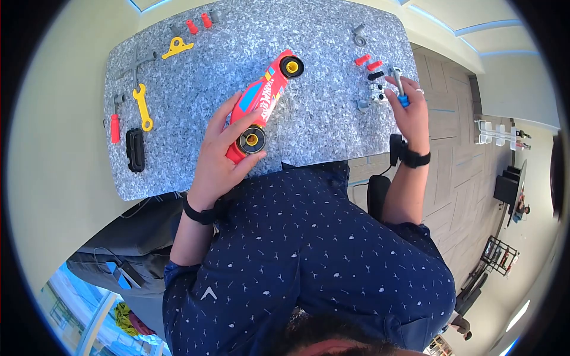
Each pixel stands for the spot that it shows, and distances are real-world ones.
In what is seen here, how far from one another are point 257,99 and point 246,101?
18mm

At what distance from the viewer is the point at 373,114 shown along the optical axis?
1.423ft

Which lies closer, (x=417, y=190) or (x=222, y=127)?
(x=222, y=127)

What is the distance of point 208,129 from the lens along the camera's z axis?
27.3 centimetres

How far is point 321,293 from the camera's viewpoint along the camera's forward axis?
6.51 inches

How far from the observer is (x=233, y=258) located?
213mm

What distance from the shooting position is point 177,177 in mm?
389

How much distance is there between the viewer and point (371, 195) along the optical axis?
0.477 meters

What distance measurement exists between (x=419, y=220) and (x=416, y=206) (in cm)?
4.2

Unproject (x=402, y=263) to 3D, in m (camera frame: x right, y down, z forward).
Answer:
(0.148, 0.112, 0.181)

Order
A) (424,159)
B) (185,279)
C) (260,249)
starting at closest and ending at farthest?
(260,249) → (185,279) → (424,159)

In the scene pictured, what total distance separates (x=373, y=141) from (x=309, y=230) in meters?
0.338

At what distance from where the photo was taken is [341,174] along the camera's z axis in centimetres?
54.2

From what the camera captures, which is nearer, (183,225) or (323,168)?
(183,225)

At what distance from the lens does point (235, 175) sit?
0.936ft

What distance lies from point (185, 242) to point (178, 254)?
0.132ft

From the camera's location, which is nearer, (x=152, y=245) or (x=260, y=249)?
(x=260, y=249)

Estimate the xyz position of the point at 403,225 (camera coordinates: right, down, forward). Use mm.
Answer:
(264, 112, 342)

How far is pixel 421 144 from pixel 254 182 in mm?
357

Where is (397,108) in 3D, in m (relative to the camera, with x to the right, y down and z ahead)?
(0.217, -0.133, 0.294)

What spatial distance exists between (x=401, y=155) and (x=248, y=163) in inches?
12.44

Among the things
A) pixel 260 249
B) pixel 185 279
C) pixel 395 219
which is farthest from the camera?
pixel 395 219

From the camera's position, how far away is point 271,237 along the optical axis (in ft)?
0.780
